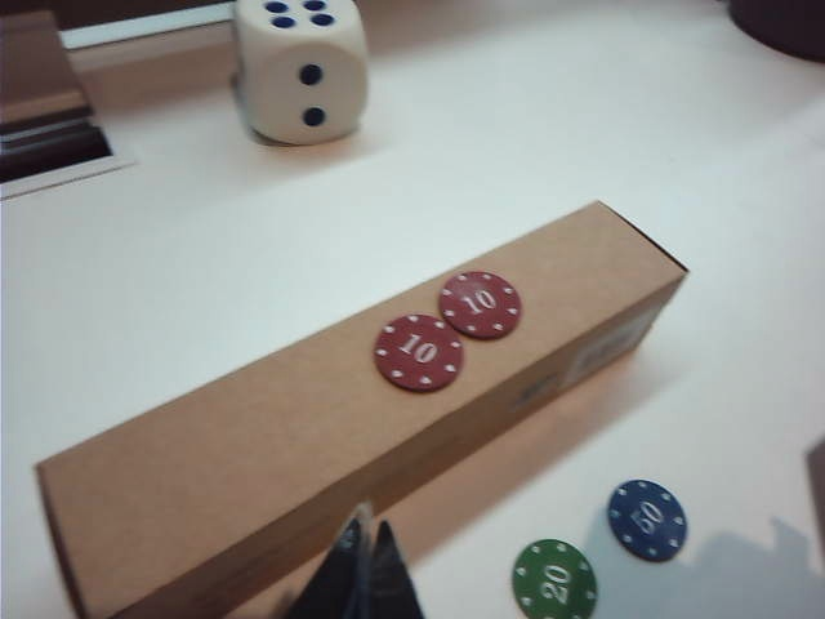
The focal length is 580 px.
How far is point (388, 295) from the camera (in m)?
0.353
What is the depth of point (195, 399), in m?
0.227
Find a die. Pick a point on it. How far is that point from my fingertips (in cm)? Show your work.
Where the fingertips would meet: pixel (366, 545), depth ≈ 9.5 cm
Die: pixel (302, 48), depth ≈ 37.2 cm
Forward = object depth - fingertip depth = 37.2 - 9.5 = 27.7 cm
Right of the fingertips ≈ -6.7 cm
Down from the fingertips ≈ -20.4 cm
Total distance = √(forward² + right² + down²) = √(27.7² + (-6.7)² + (-20.4)²) = 35.0 cm
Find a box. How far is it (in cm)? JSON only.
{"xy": [182, 510], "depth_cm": 20.2}
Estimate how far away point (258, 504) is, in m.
0.206
